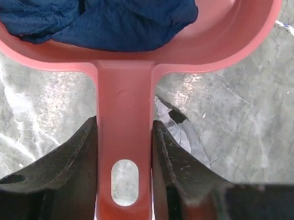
### Find which of the spot at (109, 64) and the spot at (264, 69) lies farther from the camera.
The spot at (264, 69).

### In this picture, how far from the camera is the spot at (129, 51)? (in metres)
0.149 m.

### What's the straight distance from the spot at (50, 172) over to the spot at (264, 69)? (in metres)
0.152 m.

